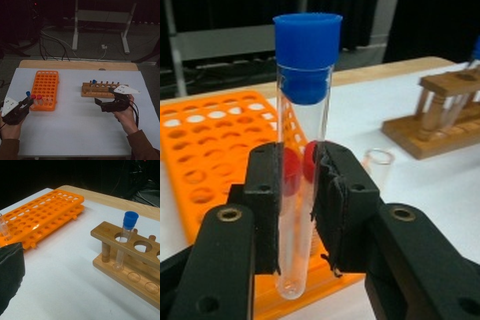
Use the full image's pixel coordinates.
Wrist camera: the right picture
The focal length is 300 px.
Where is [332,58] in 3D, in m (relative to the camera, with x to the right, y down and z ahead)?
(0.002, -0.022, 0.065)

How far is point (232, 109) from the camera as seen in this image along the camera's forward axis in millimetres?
315

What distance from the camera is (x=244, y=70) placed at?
2.138 meters

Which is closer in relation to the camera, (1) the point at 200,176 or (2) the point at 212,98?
(1) the point at 200,176

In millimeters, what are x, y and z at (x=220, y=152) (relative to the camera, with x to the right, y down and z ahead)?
(-86, -6, 250)

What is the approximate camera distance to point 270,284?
0.160 meters

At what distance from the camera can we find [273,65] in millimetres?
2265

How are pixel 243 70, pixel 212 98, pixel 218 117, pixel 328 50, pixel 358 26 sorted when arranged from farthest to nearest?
pixel 358 26
pixel 243 70
pixel 212 98
pixel 218 117
pixel 328 50

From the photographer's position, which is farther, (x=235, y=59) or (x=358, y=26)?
(x=358, y=26)

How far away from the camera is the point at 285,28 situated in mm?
60

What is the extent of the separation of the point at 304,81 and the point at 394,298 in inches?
2.09

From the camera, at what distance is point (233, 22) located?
1.854 meters

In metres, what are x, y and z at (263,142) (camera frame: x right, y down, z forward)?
(-0.052, -0.016, 0.270)

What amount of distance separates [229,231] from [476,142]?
15.70 inches

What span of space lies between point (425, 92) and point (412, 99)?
0.368ft

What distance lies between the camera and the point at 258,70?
2163 millimetres

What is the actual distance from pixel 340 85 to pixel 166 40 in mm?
1833

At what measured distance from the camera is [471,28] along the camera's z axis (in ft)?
4.012

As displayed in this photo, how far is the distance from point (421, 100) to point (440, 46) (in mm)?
1110

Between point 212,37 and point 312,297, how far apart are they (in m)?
1.702

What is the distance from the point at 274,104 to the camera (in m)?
0.426

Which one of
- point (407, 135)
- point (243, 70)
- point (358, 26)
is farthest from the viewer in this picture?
point (358, 26)

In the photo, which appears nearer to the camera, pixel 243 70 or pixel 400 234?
pixel 400 234
